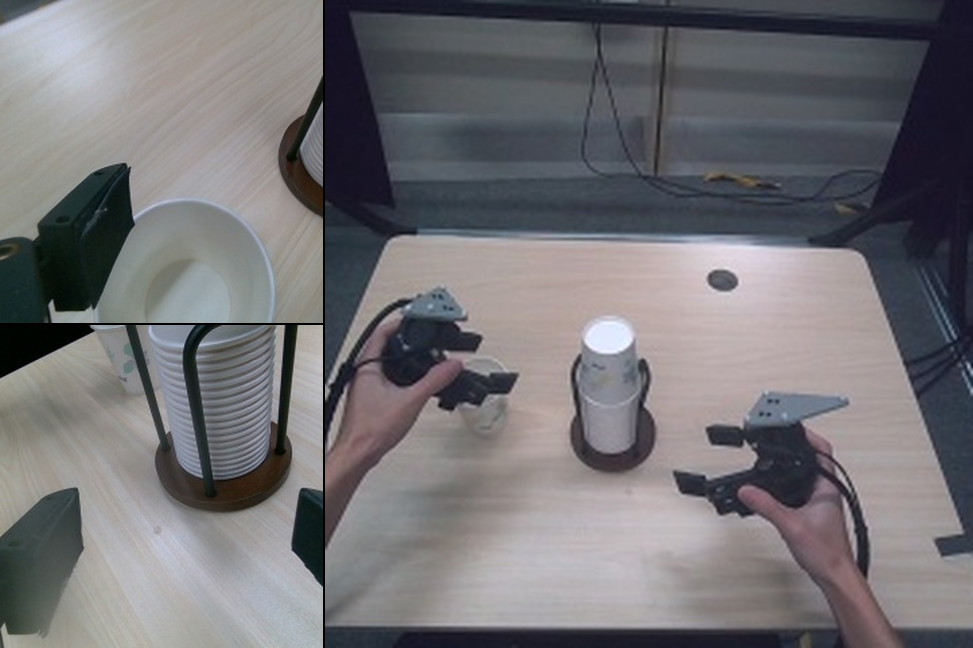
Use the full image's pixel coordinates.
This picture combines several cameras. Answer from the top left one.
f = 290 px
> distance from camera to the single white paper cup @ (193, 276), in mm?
194 mm
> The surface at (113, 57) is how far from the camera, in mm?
317 mm
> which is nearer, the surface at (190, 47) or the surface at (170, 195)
the surface at (170, 195)
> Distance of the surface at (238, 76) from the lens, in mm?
289 mm
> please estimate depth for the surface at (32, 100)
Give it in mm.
291 mm
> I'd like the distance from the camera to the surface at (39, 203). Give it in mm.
233 mm
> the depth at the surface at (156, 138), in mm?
256 mm
